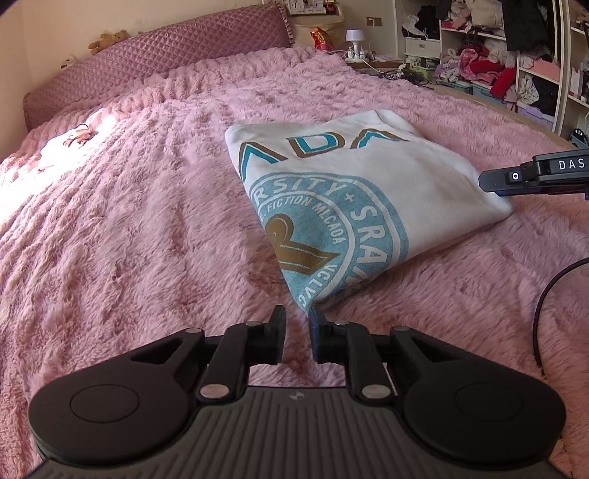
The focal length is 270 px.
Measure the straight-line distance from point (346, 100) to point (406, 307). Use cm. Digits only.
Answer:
57.8
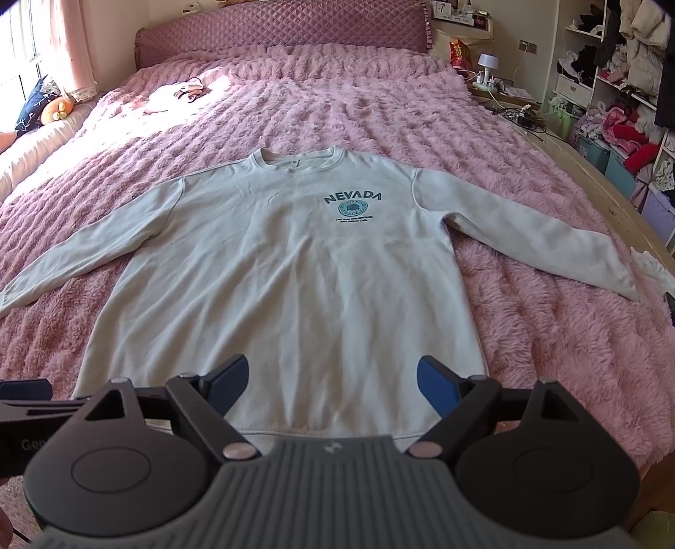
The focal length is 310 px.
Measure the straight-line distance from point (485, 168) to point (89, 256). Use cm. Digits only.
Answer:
78.6
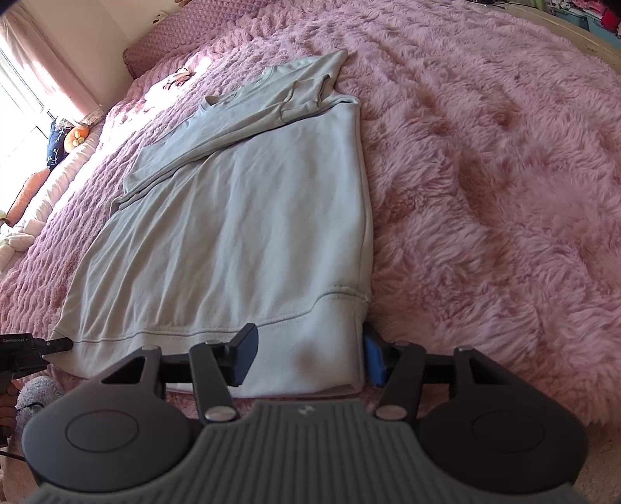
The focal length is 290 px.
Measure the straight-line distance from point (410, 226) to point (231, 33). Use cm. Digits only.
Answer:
177.1
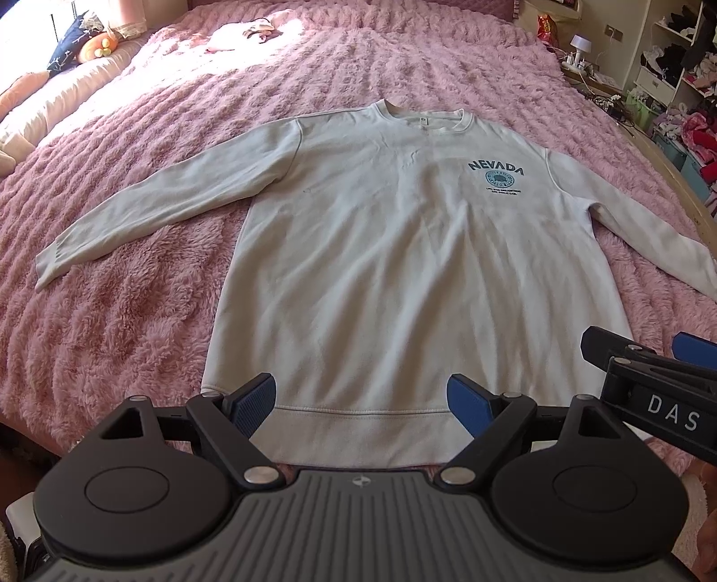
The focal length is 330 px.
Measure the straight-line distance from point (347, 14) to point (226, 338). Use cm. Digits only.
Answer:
159.8
